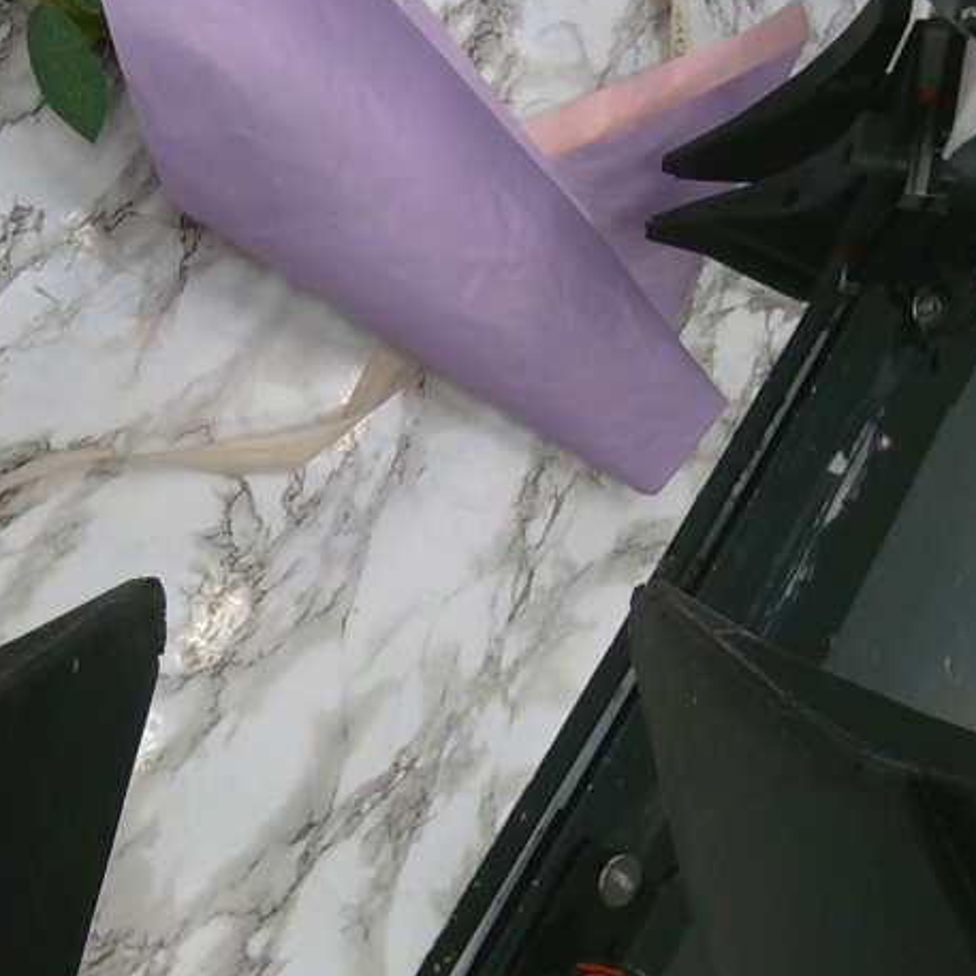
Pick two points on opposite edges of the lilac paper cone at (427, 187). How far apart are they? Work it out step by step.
Real size ≈ 10.3 cm
Edge pixels: (314, 290), (500, 123)
Size in pixels = sqrt((500 - 314)^2 + (290 - 123)^2) = 250 px
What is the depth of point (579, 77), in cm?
43.4
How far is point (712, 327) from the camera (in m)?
0.49
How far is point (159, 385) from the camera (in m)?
0.35
